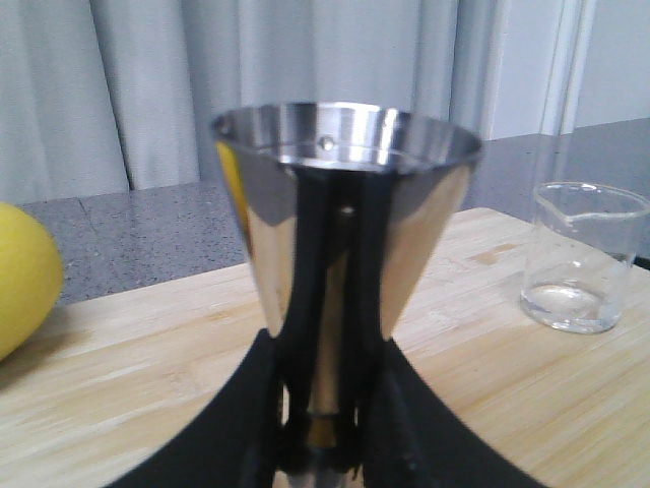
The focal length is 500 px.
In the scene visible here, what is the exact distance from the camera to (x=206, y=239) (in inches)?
15.19

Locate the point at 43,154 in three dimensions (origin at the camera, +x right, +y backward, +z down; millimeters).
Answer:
(-249, -445, -61)

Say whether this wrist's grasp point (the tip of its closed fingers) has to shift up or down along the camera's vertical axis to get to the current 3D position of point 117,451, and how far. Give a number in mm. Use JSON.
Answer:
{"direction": "down", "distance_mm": 42}

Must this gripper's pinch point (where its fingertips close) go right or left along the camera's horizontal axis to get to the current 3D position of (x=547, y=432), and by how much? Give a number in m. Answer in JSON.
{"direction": "right", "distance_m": 0.079}

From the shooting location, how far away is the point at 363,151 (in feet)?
0.360

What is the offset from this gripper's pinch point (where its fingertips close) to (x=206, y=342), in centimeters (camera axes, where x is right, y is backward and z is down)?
(-5.3, -11.0, 2.0)

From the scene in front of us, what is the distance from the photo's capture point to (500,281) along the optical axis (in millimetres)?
288

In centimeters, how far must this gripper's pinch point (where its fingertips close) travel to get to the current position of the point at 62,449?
10.8

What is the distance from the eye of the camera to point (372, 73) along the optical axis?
615mm

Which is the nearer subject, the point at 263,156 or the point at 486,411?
the point at 263,156

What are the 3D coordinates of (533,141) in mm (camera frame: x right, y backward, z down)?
(308, -745, -121)

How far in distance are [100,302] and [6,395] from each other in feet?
0.233

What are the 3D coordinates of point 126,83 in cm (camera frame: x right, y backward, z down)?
(-18.8, -47.6, -13.2)

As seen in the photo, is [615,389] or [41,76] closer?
[615,389]

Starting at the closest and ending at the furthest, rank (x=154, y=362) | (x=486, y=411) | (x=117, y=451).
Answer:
1. (x=117, y=451)
2. (x=486, y=411)
3. (x=154, y=362)

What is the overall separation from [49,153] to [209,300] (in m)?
0.281

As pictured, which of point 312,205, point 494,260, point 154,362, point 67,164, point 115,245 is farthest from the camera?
point 67,164

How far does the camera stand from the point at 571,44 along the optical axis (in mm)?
758

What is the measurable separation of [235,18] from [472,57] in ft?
1.142

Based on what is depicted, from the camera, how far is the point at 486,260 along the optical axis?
12.27 inches

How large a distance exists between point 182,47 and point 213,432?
46.7 cm

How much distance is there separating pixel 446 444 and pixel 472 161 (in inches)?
1.59

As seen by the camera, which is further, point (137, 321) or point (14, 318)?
point (137, 321)

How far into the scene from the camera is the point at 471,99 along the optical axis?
2.335 feet

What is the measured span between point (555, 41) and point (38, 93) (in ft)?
2.263

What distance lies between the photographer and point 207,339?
0.228m

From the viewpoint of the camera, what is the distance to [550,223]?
0.231m
